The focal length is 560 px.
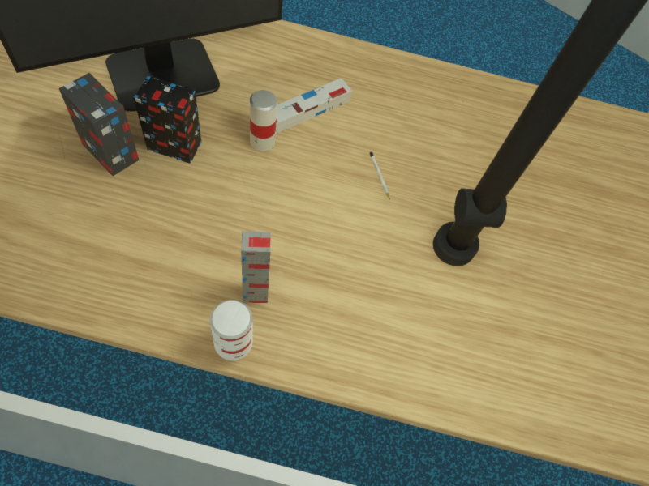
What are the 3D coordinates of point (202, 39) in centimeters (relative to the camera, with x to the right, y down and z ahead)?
(-28.6, -47.8, 131.9)

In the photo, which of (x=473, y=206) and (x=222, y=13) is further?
(x=222, y=13)

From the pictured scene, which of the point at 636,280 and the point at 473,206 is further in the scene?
the point at 636,280

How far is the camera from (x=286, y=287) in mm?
1042

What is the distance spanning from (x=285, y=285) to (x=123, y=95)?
0.56 metres

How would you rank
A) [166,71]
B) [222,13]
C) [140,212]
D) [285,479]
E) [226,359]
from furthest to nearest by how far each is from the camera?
1. [166,71]
2. [222,13]
3. [140,212]
4. [226,359]
5. [285,479]

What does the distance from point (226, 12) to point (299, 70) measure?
8.40 inches

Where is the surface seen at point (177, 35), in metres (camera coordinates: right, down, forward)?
(-0.307, -0.434, 1.172)

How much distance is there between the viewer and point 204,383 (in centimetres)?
184.2

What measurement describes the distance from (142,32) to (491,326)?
896mm

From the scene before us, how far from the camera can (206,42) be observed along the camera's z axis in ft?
4.32

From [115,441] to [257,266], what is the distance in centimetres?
31.7

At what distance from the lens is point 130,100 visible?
1197mm

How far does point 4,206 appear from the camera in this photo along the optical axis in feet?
3.46

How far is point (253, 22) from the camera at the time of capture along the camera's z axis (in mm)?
1224

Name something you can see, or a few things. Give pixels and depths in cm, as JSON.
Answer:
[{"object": "monitor", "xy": [126, 29], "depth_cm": 111.2}, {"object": "box", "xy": [311, 104], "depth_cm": 121.4}, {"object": "pen", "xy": [380, 174], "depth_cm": 118.1}, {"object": "can", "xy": [232, 329], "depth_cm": 86.6}]

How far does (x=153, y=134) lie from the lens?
1.10 meters

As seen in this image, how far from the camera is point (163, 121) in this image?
3.449ft
